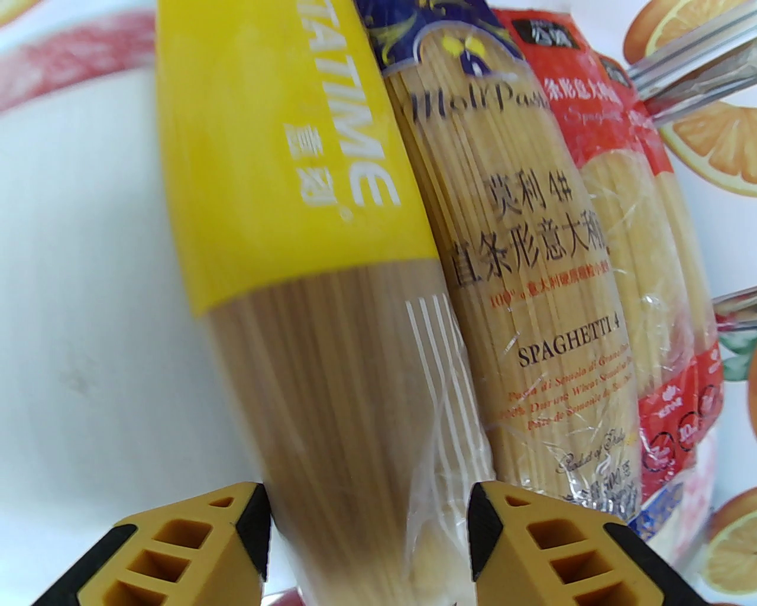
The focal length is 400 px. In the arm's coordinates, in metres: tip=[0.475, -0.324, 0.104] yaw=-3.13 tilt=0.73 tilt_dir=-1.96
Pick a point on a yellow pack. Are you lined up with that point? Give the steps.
Yellow pack: pixel (285, 176)
Spot straight below the gripper: (346, 489)
Gap right in the picture: about -0.018 m
Gap up in the picture: about 0.077 m
Picture right, in the arm's axes = (cos(yaw), sin(yaw)) = (cos(-3.13), sin(-3.13)) = (-1.000, -0.012)
Picture up, in the arm's axes = (-sin(yaw), cos(yaw)) = (0.012, -1.000)
Move = gap right * picture right + gap up * picture up = -0.018 * (-1.000, -0.012) + 0.077 * (0.012, -1.000) = (0.019, -0.077) m
Goal = tip + move = (0.475, -0.324) + (0.019, -0.077) = (0.494, -0.401) m
Distance to move = sqrt(0.019^2 + (-0.077)^2) = 0.079 m
Lined up (within 0.02 m)? 0.079 >= 0.02, so no
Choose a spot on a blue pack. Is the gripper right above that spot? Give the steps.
Blue pack: pixel (520, 266)
Spot straight below the gripper: (346, 489)
Gap right in the picture: about 0.057 m
Gap up in the picture: about 0.061 m
Picture right, in the arm's axes = (cos(yaw), sin(yaw)) = (cos(-3.13), sin(-3.13)) = (-1.000, -0.012)
Picture up, in the arm's axes = (-sin(yaw), cos(yaw)) = (0.012, -1.000)
Move = gap right * picture right + gap up * picture up = 0.057 * (-1.000, -0.012) + 0.061 * (0.012, -1.000) = (-0.056, -0.062) m
Goal = tip + move = (0.475, -0.324) + (-0.056, -0.062) = (0.419, -0.386) m
Distance to move = sqrt((-0.056)^2 + (-0.062)^2) = 0.084 m
Lined up (within 0.02 m)? 0.084 >= 0.02, so no
